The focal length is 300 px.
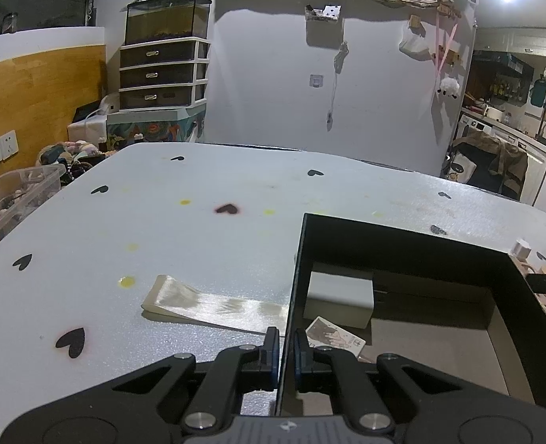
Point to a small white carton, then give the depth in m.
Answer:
[340, 300], 0.203 m

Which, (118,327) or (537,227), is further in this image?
(537,227)

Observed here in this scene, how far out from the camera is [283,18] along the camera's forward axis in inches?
40.44

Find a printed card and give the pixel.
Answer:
[336, 339]

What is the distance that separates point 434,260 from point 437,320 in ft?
0.18

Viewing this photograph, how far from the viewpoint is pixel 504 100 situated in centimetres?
237.1

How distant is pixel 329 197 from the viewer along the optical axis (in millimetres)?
422

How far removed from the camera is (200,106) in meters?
1.17

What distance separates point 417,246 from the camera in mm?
225

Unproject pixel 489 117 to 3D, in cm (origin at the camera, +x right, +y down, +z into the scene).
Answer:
(206.8, -112.4, 219.9)

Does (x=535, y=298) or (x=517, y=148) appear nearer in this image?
(x=535, y=298)

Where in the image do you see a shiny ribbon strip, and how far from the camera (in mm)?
[209,303], 227 mm

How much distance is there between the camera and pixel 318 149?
4.226 feet

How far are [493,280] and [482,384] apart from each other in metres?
0.10

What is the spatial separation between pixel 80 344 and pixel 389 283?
0.26 metres

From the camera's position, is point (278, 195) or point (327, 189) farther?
point (327, 189)

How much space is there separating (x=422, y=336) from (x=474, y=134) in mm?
1264

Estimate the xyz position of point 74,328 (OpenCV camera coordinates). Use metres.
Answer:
(-0.163, 0.079, 0.189)

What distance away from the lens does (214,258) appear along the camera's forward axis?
282mm

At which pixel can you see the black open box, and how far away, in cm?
(407, 246), 22.7 cm

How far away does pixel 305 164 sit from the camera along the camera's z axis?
0.53m
